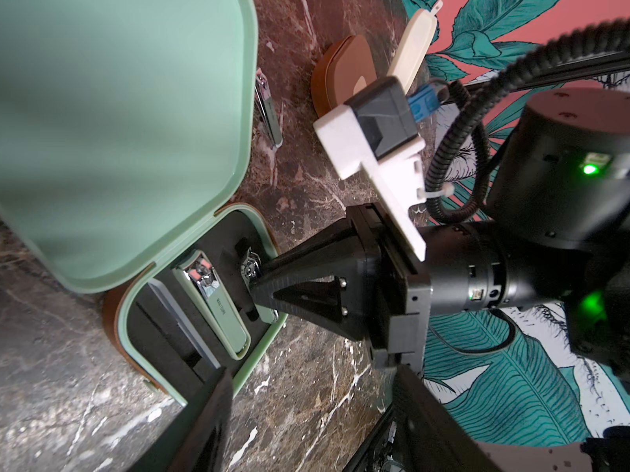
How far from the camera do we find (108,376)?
13.9 cm

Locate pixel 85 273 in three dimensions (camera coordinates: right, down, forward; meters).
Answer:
(-0.100, 0.015, 0.113)

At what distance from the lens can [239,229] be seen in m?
0.187

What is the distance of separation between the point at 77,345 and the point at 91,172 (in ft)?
0.263

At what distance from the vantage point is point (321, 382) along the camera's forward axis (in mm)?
320

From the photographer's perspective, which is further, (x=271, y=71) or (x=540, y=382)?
(x=540, y=382)

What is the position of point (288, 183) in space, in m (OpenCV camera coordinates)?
(-0.026, -0.046, 0.246)

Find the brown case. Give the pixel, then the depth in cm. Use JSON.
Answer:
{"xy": [333, 70], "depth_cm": 24.8}

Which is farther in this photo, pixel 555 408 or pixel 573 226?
pixel 555 408

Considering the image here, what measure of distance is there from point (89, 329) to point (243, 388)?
125 millimetres

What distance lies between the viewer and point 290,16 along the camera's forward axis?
9.12 inches

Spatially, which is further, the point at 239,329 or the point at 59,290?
the point at 239,329

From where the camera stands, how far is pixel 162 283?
5.60 inches

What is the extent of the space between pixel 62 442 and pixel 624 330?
0.917 ft

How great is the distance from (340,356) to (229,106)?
0.317 metres

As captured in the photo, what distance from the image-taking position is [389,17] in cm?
42.1

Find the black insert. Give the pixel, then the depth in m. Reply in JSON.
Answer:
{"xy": [225, 236], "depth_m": 0.178}

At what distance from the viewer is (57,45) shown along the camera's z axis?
0.262ft

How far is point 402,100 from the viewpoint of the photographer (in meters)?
0.122
